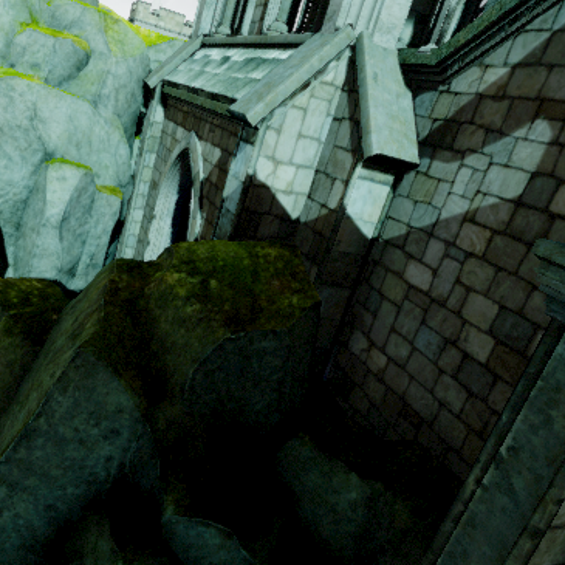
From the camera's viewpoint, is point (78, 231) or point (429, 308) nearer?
point (429, 308)

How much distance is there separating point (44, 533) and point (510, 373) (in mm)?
4964

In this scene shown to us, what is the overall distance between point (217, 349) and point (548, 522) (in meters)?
3.06

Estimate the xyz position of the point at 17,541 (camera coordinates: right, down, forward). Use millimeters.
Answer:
(-2708, 2624, 4811)

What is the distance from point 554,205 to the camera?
16.7 feet

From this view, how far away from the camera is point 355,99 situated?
673cm

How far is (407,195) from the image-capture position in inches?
265

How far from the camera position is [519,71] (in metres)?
5.54

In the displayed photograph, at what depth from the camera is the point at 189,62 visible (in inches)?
464

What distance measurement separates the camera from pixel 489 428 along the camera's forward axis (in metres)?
5.41

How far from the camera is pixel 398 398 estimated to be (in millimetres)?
6501

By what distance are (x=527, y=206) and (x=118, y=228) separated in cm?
1134

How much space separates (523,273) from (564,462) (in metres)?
2.51

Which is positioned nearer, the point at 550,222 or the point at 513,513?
the point at 513,513

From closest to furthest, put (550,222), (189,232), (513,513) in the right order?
(513,513)
(550,222)
(189,232)

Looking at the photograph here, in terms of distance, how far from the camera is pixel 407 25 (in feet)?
22.9

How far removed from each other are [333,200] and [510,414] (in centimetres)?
405

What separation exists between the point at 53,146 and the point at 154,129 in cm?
267

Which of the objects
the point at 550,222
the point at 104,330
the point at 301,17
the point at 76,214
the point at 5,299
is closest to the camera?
the point at 104,330

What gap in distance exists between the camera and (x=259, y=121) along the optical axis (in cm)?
665

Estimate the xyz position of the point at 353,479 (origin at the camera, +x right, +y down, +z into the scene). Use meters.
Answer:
(0.70, 2.04, 5.40)

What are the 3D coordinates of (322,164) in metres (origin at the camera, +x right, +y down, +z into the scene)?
(0.53, -1.71, 7.22)

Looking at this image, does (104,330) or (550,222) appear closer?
(104,330)
